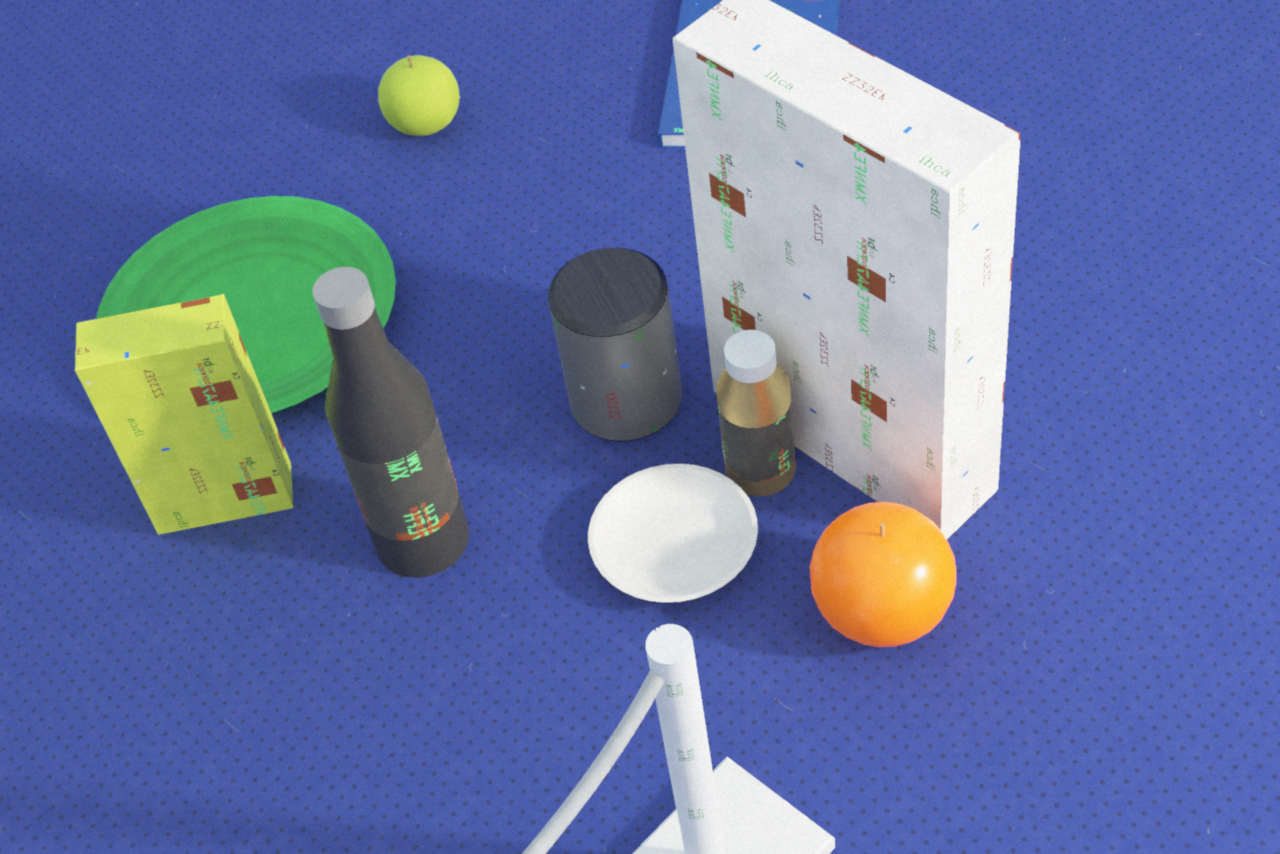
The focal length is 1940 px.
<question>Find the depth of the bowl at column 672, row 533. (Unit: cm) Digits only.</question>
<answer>119.7</answer>
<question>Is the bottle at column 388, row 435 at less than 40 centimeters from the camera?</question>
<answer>no</answer>
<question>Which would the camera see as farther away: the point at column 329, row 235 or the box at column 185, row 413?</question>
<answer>point at column 329, row 235</answer>
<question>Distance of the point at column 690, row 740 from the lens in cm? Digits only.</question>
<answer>91.5</answer>
